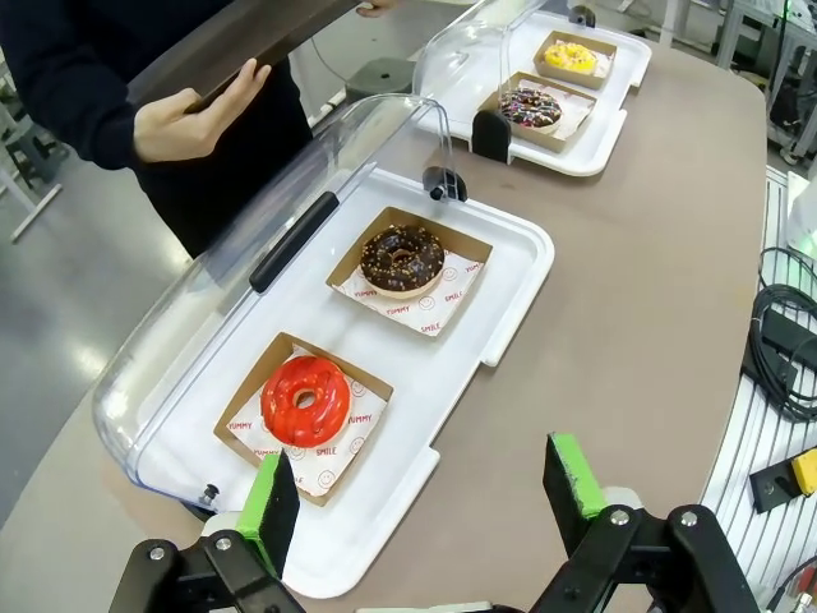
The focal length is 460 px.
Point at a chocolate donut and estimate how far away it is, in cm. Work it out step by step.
Pixel: (404, 258)
Edge pixels: (360, 261), (443, 261)
Span in the image = 443 - 360 = 83 px
Physical span: about 9.0 cm
Distance = focal length * physical span / span in the image = 460 * 9.0 / 83 = 49.9 cm
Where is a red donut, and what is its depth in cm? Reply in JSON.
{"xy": [299, 427], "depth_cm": 41.3}
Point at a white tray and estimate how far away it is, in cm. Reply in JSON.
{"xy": [338, 539], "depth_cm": 38.8}
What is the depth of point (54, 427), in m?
1.502
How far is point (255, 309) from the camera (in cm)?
52.8
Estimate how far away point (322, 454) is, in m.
0.432
